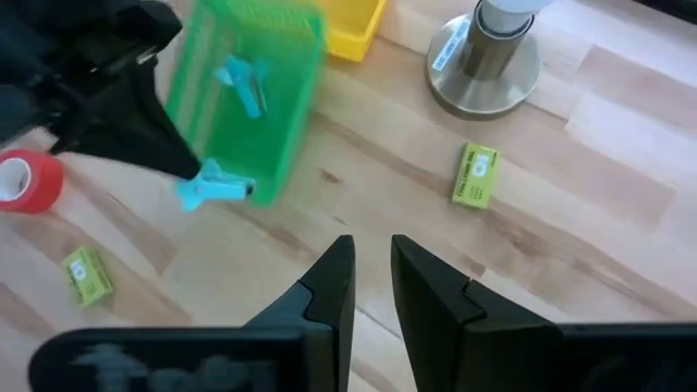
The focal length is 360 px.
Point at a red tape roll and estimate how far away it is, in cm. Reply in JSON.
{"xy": [29, 169], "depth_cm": 34.1}
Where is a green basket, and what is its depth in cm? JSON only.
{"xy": [247, 28], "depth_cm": 34.6}
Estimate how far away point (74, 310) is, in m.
0.337
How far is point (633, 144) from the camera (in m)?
0.293
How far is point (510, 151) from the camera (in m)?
0.307
